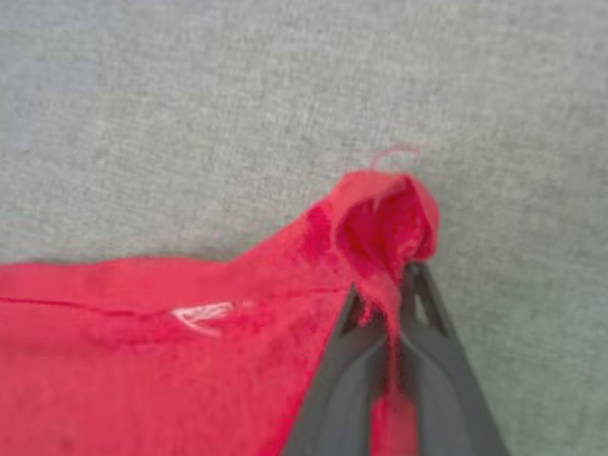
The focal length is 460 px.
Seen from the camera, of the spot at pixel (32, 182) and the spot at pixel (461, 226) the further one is the spot at pixel (32, 182).
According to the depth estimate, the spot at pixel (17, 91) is 17 cm from the camera.
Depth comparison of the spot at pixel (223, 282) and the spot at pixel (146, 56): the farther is the spot at pixel (146, 56).
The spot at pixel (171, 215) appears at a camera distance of 14 cm.
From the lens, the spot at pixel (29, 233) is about 16 cm away.
